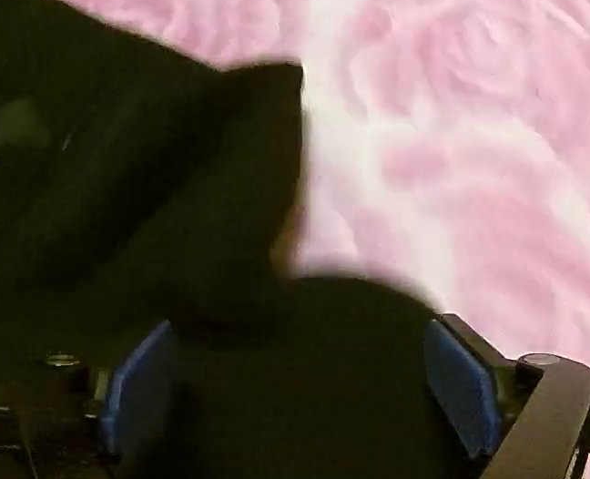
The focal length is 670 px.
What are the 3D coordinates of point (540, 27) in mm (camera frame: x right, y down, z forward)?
(83, -70, 210)

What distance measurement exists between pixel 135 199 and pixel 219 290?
0.107 ft

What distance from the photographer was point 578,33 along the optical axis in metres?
0.208

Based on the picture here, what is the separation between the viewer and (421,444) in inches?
5.46

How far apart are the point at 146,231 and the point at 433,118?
93 millimetres

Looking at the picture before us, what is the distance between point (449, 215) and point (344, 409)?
0.069 metres

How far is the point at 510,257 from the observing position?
17.9cm

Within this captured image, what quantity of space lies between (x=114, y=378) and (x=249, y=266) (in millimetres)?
64

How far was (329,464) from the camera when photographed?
0.138 meters

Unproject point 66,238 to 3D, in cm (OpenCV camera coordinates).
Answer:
(-5.6, 0.0, 15.9)

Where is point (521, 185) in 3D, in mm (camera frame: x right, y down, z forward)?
(66, -15, 188)

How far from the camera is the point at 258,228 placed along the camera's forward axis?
15.9 cm

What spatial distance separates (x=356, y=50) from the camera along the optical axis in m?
0.212

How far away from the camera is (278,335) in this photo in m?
0.152

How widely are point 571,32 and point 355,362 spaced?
13.9 centimetres

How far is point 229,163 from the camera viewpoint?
0.549 feet

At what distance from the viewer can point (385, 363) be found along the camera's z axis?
0.148 m
